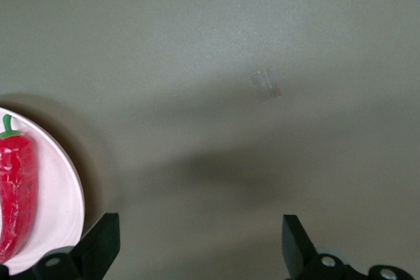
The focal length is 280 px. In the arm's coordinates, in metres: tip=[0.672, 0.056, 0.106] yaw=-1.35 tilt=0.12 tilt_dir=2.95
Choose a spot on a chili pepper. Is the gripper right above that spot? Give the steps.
Chili pepper: pixel (12, 195)
Spot straight below the gripper: (214, 154)
Offset right in the image ≈ -0.188 m
Offset up in the image ≈ -0.026 m
Image right, in the arm's axes = (cos(yaw), sin(yaw)) = (cos(-1.35), sin(-1.35)) = (0.219, -0.976)
Image up, in the arm's axes = (-sin(yaw), cos(yaw)) = (0.976, 0.219)
Move = offset right * image right + offset up * image up = -0.188 * (0.219, -0.976) + (-0.026) * (0.976, 0.219) = (-0.067, 0.178) m
Goal = tip + move = (0.672, 0.056) + (-0.067, 0.178) = (0.605, 0.234) m
Distance to move = sqrt((-0.067)^2 + 0.178^2) = 0.190 m
Lined up (within 0.02 m)? 0.190 >= 0.02, so no
